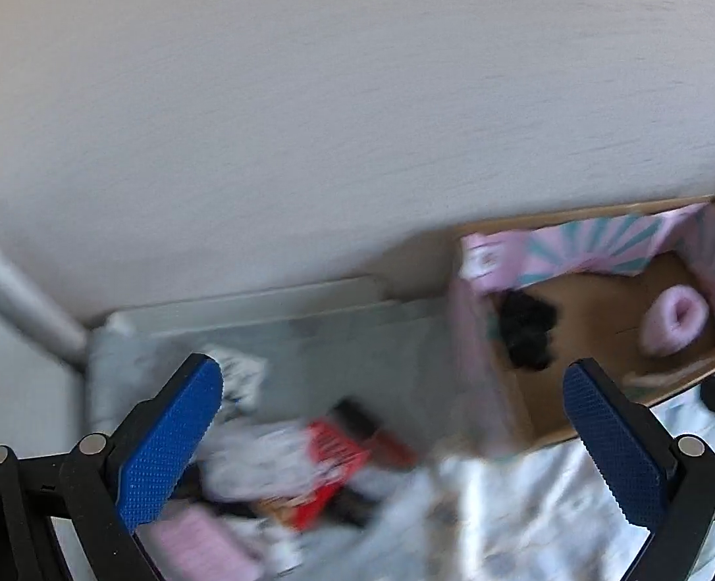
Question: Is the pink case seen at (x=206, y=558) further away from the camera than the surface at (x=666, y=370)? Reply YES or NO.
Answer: NO

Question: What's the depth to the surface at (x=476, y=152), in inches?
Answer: Looks like 10.2 in.

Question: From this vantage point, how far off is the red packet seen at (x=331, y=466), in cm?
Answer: About 28.9 cm from the camera.

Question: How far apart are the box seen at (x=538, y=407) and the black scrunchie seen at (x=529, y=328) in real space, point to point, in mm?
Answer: About 70 mm apart.

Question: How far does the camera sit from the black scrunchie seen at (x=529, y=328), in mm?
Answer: Close to 327 mm.

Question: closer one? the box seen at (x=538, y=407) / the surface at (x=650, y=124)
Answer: Looks like the surface at (x=650, y=124).

